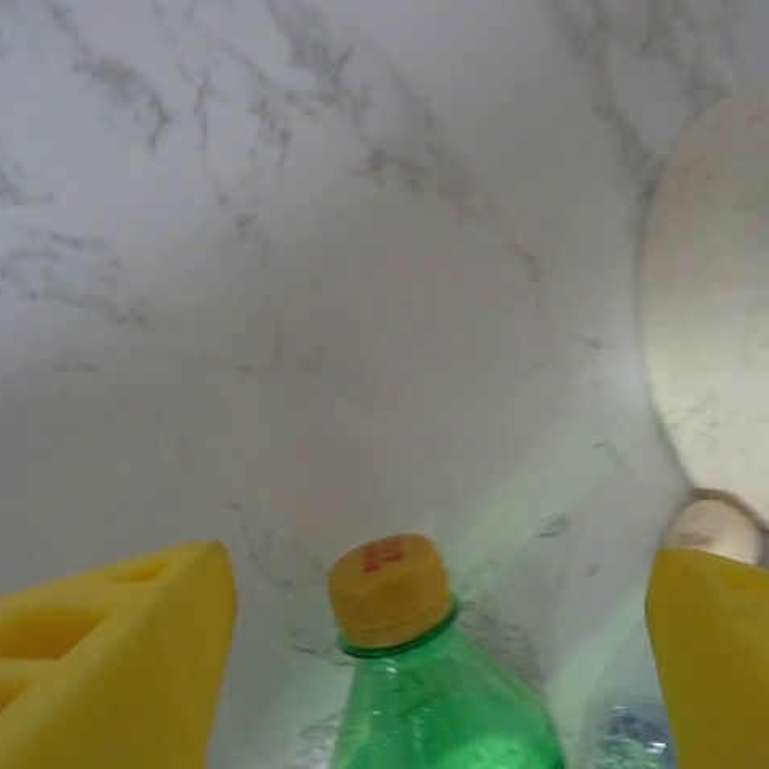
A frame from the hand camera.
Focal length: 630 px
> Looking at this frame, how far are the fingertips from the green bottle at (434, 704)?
2.9 inches away.
